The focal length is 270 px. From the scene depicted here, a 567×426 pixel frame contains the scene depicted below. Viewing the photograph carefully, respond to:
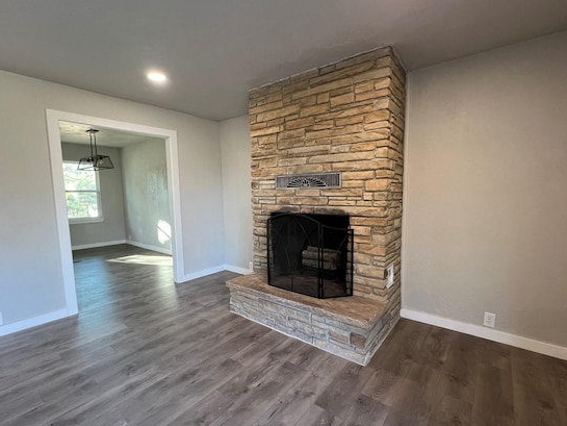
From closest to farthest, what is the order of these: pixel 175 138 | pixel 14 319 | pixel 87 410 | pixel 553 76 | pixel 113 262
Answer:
pixel 87 410 → pixel 553 76 → pixel 14 319 → pixel 175 138 → pixel 113 262

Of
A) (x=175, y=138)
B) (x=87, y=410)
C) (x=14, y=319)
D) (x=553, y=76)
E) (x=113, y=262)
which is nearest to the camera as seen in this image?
(x=87, y=410)

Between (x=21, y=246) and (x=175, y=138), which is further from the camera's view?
(x=175, y=138)

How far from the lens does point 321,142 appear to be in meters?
2.53

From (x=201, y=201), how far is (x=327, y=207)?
2.42 meters

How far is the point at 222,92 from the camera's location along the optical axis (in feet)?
10.2

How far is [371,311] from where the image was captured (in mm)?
2096

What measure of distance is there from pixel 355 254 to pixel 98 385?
218 cm

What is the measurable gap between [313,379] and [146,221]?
5874mm

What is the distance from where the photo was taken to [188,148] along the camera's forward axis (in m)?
4.04

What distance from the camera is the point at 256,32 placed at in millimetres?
1961

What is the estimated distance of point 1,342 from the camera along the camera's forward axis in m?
2.43

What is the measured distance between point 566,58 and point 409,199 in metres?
1.45

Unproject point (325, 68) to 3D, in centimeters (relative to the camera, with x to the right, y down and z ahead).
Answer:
(38, -132, 247)

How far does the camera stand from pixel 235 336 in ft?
8.05

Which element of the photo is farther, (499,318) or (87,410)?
(499,318)

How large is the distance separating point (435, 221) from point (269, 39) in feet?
7.02

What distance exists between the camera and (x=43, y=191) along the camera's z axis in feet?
9.05

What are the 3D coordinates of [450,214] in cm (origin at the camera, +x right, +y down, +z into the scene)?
(154, 1, 245)

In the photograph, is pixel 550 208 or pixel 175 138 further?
pixel 175 138

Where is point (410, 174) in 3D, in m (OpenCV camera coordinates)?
(1.25, -0.38, 2.63)

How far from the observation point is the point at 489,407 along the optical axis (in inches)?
63.1

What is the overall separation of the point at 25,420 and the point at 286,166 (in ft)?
8.64
